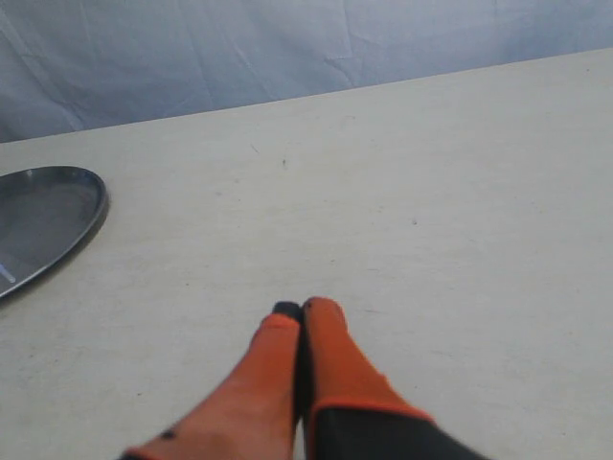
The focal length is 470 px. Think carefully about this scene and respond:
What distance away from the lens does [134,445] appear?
28.6 cm

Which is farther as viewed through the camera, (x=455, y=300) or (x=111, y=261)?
(x=111, y=261)

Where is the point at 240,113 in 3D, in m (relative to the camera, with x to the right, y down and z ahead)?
(-0.090, -0.136, 0.661)

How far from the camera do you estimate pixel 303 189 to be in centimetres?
47.9

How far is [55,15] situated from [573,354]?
79.2 centimetres

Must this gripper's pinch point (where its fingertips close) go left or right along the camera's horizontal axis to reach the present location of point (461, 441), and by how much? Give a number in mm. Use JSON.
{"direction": "right", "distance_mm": 84}

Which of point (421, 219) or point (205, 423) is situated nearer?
point (205, 423)

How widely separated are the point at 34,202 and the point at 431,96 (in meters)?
0.495

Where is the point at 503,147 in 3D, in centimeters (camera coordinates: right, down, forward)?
(19.7, -6.4, 47.3)

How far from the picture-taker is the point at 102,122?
0.829 metres

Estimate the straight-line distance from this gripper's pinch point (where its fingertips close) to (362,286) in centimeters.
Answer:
24.1

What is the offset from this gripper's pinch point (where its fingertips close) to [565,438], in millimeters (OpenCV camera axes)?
(135, 85, 125)

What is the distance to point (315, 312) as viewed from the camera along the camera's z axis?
11.0 centimetres

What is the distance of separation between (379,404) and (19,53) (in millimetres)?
877

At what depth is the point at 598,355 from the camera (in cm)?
27.9

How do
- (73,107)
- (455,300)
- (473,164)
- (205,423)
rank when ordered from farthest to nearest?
(73,107) → (473,164) → (455,300) → (205,423)

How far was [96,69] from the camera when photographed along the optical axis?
0.770 meters

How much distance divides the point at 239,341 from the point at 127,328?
3.75 inches

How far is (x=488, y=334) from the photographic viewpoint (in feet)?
0.993

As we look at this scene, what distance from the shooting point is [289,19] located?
70.4cm

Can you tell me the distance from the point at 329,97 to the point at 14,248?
16.40 inches

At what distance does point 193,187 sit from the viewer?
52.1 cm

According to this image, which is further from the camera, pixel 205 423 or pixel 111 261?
pixel 111 261

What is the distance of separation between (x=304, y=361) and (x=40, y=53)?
0.829 metres

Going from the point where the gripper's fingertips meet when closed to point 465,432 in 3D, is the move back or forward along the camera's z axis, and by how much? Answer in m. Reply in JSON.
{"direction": "forward", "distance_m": 0.137}

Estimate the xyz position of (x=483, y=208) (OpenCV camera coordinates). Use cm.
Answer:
(15.1, -0.2, 40.3)

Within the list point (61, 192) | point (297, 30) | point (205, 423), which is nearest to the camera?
point (205, 423)
